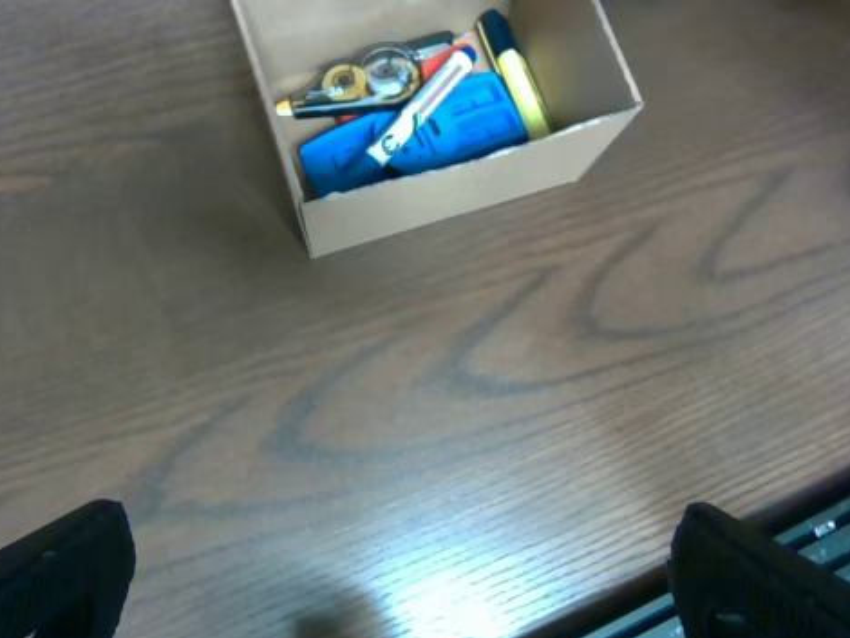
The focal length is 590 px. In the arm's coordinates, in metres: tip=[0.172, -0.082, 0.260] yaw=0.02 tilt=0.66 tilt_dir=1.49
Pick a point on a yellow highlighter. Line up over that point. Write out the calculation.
Yellow highlighter: at (510, 65)
Where the gripper would land: (360, 468)
Offset right in the picture ~ 0.095 m
Offset up in the picture ~ 0.263 m
Picture right, in the arm's axes = (cos(yaw), sin(yaw)) = (cos(0.02), sin(0.02)) = (1.000, 0.020)
Picture up, in the arm's axes = (-sin(yaw), cos(yaw)) = (-0.020, 1.000)
Move = offset right * picture right + offset up * picture up = 0.095 * (1.000, 0.020) + 0.263 * (-0.020, 1.000) = (0.090, 0.265) m
Goal = tip + move = (0.172, -0.082) + (0.090, 0.265) = (0.262, 0.183) m
Distance to move = sqrt(0.090**2 + 0.265**2) = 0.280 m
Lined up already (within 0.02 m)? 0.280 >= 0.02, so no
